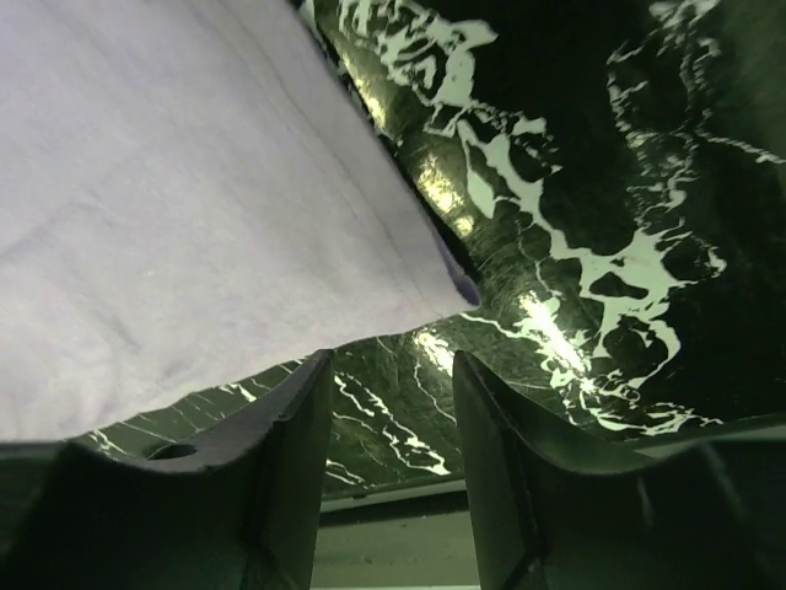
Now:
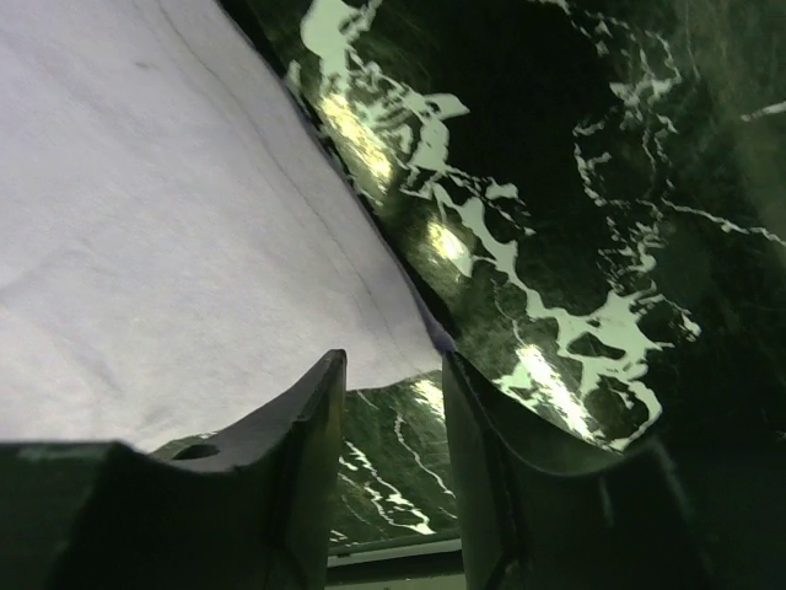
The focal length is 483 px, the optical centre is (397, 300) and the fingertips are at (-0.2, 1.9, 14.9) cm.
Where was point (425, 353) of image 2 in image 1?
[447, 296]
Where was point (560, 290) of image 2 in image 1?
[585, 229]
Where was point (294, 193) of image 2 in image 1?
[312, 135]
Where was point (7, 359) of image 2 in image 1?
[22, 318]
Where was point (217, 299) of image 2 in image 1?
[233, 249]
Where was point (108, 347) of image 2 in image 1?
[124, 302]
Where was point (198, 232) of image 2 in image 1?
[212, 180]
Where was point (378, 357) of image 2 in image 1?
[399, 302]
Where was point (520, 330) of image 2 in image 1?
[542, 271]
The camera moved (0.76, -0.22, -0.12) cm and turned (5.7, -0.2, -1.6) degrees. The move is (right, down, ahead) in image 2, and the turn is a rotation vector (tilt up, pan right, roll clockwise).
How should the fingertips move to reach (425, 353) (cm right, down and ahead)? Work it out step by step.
Same point in image 1: (447, 296)
Lens distortion: small
Corrected for the turn = (447, 296) rotated by (-5.7, 0.2, 1.6) degrees = (448, 346)
Parallax in x = 448 - 425 = 23 px
Pixels from centre = 448 - 397 = 51 px
Depth = (focal length * move right - pixels from centre * move ahead) / parallax = (483 * 0.76 - 51 * (-0.12)) / 23 = (367.08 - (-6.12)) / 23 = 373.2 / 23 = 16.2 cm
Right of the camera = (x - centre x) * depth / focal length = (425 - 397) * 16.2 / 483 = 0.9 cm
Down from the camera = (y - centre y) * depth / focal length = (353 - 300) * 16.2 / 483 = 1.8 cm
Offset = (right, down, depth) - fingertips = (0.9, 1.8, 16.2) - (-0.2, 1.9, 14.9) = (1.1, -0.1, 1.3) cm
If I closed now, would that point be between the fingertips? maybe
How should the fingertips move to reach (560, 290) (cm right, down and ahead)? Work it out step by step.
Same point in image 1: (585, 229)
Lens distortion: small
Corrected for the turn = (585, 229) rotated by (-5.7, 0.2, 1.6) degrees = (586, 283)
Parallax in x = 586 - 560 = 26 px
Pixels from centre = 586 - 397 = 189 px
Depth = (focal length * move right - pixels from centre * move ahead) / parallax = (483 * 0.76 - 189 * (-0.12)) / 26 = (367.08 - (-22.68)) / 26 = 389.76 / 26 = 15.0 cm
Right of the camera = (x - centre x) * depth / focal length = (560 - 397) * 15.0 / 483 = 5.1 cm
Down from the camera = (y - centre y) * depth / focal length = (290 - 300) * 15.0 / 483 = -0.3 cm
Offset = (right, down, depth) - fingertips = (5.1, -0.3, 15.0) - (-0.2, 1.9, 14.9) = (5.3, -2.2, 0.1) cm
If I closed now, would that point be between the fingertips? no
